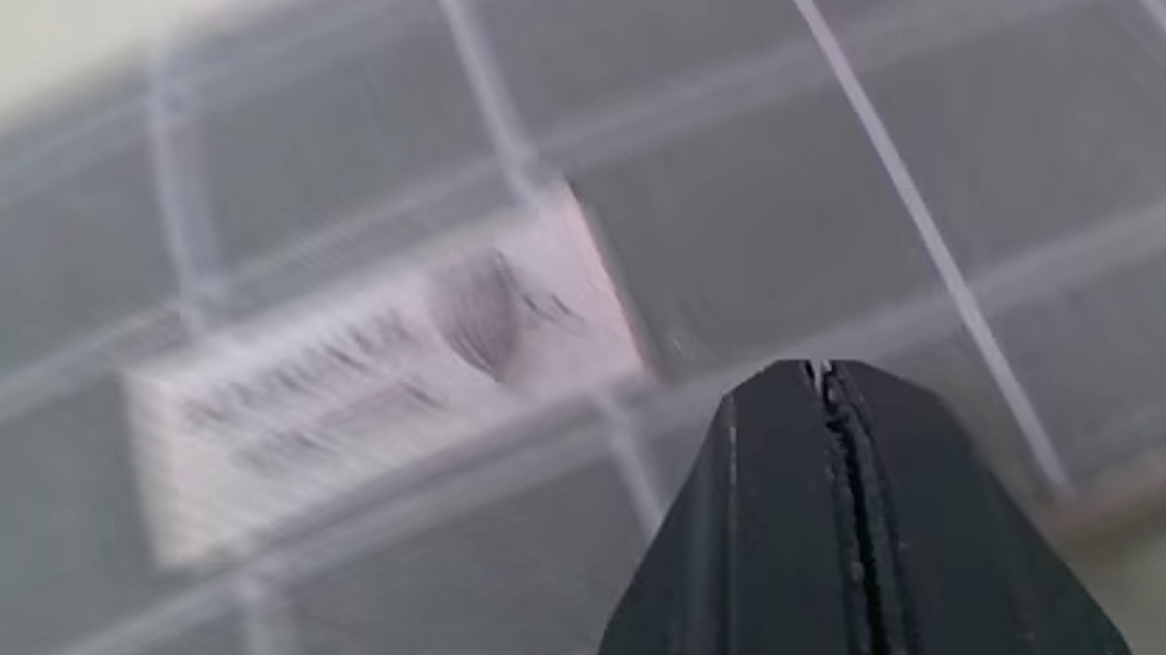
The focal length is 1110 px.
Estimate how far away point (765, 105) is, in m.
0.143
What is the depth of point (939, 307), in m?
0.122
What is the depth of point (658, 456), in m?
0.115
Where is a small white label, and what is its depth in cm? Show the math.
Position in the image: (290, 409)
Edge pixels: (142, 477), (607, 279)
Size in the image = √((607 - 142)² + (477 - 279)²) = 505 px
Physical size ≈ 5.8 cm
Distance from the camera = focal length × physical size / size in the image = 1110 × 5.8 / 505 = 12.7 cm
